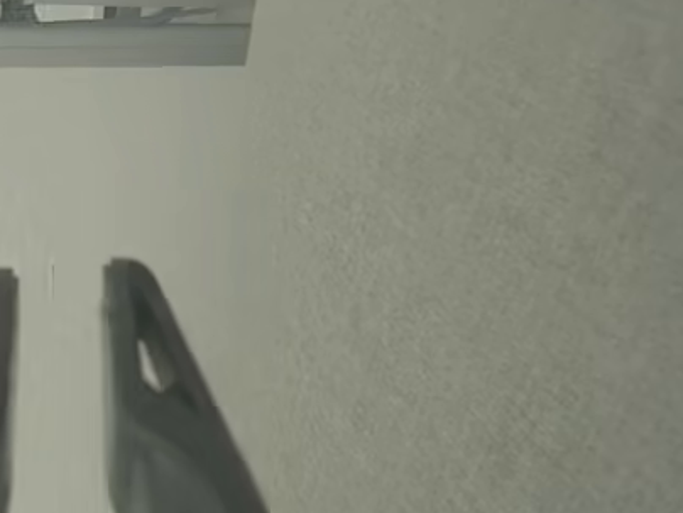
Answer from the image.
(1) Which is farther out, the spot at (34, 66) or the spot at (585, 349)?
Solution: The spot at (34, 66) is more distant.
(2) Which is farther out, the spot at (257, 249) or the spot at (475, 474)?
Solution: The spot at (257, 249) is more distant.
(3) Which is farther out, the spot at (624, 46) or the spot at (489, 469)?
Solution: The spot at (489, 469) is more distant.
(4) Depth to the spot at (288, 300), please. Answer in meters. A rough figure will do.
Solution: I'd estimate 0.38 m.
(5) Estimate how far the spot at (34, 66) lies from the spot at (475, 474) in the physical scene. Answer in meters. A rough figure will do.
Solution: 0.56 m
